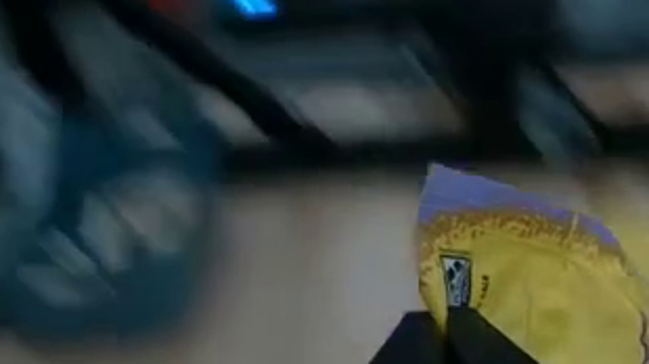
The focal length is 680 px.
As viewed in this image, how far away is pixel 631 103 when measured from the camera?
647 mm

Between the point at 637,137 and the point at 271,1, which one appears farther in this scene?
the point at 271,1

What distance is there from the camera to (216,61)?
0.550m

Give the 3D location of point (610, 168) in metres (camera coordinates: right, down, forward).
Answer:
(0.238, -0.011, 0.555)

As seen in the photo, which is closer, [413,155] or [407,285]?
[407,285]

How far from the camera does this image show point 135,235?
20.79 inches

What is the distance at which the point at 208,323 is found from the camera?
449 millimetres

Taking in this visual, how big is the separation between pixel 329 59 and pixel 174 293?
46.1 centimetres

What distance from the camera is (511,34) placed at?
504 mm

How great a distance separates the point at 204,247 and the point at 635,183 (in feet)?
1.125

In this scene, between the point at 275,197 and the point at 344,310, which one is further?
the point at 275,197

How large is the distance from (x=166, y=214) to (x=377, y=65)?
0.356 metres

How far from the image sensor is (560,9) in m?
0.511

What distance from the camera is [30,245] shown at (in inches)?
19.38

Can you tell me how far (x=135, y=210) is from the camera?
1.817 feet

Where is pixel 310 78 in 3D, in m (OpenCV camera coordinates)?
(-0.014, -0.118, 0.788)

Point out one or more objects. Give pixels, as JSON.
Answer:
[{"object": "yellow packet", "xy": [551, 312]}]

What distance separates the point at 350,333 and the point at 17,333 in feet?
0.692
